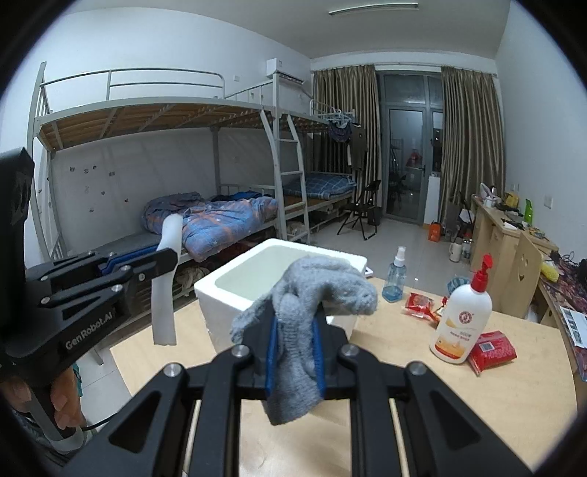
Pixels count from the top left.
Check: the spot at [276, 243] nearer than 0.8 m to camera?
yes

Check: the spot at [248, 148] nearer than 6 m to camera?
yes

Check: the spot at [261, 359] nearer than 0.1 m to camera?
yes

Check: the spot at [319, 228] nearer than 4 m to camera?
yes

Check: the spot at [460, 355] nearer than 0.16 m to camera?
no

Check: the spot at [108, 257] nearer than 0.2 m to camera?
yes

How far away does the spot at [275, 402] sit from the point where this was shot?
The camera is 0.089 m from the spot at [275, 402].

